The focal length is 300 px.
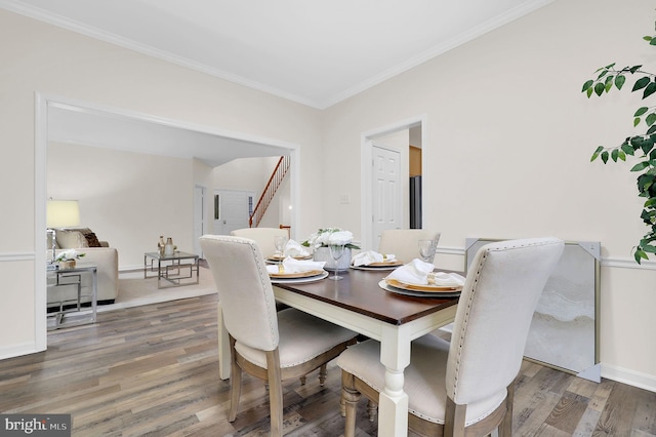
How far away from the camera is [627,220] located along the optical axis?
1904mm

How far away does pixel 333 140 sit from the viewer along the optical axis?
13.4 ft

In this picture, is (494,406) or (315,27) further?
(315,27)

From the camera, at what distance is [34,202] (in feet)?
7.78

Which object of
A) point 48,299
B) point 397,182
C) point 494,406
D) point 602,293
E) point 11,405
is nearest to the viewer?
point 494,406

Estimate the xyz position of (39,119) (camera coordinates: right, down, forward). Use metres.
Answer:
(-2.29, -0.79, 2.39)

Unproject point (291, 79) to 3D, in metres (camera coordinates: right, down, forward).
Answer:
(-0.43, -1.63, 3.53)

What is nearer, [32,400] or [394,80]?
[32,400]

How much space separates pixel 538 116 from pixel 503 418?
2120 mm

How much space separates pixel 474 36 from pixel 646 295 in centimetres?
232

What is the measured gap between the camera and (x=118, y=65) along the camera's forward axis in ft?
8.98

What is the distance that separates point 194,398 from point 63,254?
2.36 meters

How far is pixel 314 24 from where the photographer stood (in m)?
2.54

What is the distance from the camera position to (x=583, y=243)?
2.03m

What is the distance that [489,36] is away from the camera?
101 inches

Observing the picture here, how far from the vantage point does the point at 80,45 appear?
256 centimetres

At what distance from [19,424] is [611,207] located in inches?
140

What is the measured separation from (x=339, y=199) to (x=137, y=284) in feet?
11.2

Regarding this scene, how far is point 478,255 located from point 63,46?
3.45 metres

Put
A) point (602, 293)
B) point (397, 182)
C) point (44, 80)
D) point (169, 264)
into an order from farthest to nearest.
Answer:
1. point (169, 264)
2. point (397, 182)
3. point (44, 80)
4. point (602, 293)

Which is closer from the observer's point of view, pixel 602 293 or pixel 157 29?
pixel 602 293

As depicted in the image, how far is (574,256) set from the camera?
2.07 meters

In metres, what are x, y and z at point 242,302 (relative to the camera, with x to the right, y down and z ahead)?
(-0.36, 0.35, 1.27)
